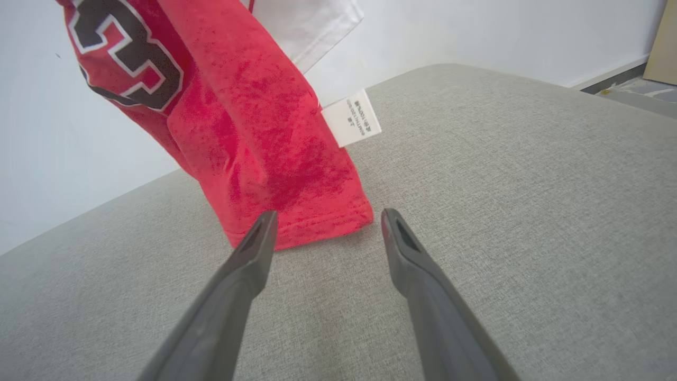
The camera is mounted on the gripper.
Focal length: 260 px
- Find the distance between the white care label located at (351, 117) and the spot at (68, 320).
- 0.296 m.
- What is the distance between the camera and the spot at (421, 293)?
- 0.073 m.
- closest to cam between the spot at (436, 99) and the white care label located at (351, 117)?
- The white care label located at (351, 117).
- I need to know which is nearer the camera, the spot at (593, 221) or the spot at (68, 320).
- The spot at (593, 221).
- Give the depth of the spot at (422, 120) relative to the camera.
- 0.291 m.
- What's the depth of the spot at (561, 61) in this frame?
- 0.680 m.
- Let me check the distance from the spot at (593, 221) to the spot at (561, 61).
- 0.801 m.
